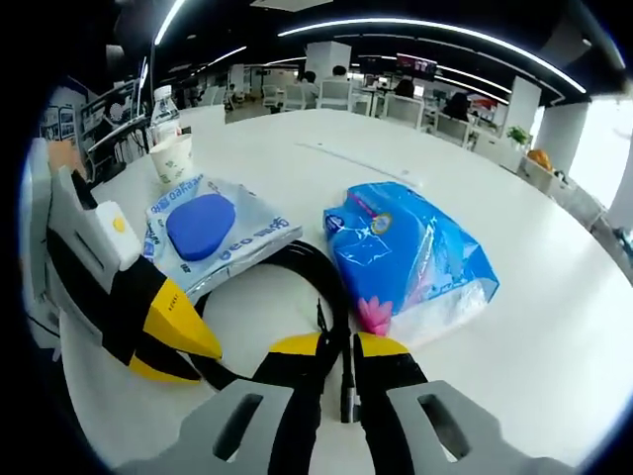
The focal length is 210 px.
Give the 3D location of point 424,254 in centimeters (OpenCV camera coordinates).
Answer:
(5.5, 0.9, 12.4)

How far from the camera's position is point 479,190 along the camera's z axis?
1.231 ft

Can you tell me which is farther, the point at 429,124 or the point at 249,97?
the point at 249,97

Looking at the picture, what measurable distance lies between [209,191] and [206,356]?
0.199 m

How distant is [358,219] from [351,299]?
67 millimetres

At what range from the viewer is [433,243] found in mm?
123

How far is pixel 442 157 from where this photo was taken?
1.675 feet

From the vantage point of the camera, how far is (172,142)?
233mm

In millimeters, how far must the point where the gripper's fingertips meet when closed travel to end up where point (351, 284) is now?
30

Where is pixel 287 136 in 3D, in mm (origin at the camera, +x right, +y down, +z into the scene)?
(-131, -279, 501)

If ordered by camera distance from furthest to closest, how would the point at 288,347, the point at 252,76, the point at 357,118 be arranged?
the point at 252,76
the point at 357,118
the point at 288,347

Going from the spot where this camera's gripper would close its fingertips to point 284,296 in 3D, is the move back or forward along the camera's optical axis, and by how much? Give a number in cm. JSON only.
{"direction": "forward", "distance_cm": 3.0}

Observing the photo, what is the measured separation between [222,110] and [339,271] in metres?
2.220

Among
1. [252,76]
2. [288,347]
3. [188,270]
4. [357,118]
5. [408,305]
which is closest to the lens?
[288,347]

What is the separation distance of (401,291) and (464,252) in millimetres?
49

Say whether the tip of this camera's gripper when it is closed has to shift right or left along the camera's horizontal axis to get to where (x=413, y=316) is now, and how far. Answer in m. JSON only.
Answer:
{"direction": "right", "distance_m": 0.034}

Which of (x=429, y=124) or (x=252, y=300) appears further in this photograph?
(x=429, y=124)

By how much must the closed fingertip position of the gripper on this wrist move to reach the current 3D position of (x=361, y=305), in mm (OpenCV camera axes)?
(5, -13, 4)

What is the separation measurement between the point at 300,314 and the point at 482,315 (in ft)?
0.539

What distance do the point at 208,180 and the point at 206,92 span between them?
2.905 metres

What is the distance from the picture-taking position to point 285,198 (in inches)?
10.34

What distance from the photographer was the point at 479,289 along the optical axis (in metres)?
0.122

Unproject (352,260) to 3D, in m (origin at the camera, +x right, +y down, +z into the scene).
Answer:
(0.012, 0.015, 0.153)

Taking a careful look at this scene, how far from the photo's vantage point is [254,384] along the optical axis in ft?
0.190

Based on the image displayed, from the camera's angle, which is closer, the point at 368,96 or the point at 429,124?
the point at 429,124

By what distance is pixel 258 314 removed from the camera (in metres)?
0.143

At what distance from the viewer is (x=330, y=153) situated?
40.5 cm
